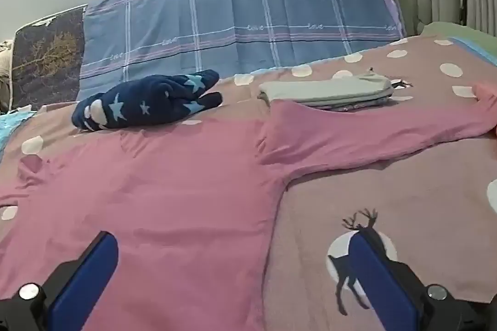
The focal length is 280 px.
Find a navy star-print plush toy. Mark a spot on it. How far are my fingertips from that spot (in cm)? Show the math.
Where the fingertips would meet: at (234, 229), depth ≈ 12.9 cm
Navy star-print plush toy: at (153, 100), depth ≈ 49.3 cm
Ahead = object depth - fingertip depth = 49.3 - 12.9 = 36.4 cm
Right of the fingertips ≈ -14.3 cm
Down from the fingertips ≈ -13.0 cm
Distance = sqrt(ahead^2 + right^2 + down^2) = sqrt(36.4^2 + (-14.3)^2 + (-13.0)^2) = 41.2 cm
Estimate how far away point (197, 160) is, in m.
0.403
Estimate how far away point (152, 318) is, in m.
0.198
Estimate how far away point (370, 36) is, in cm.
103.9
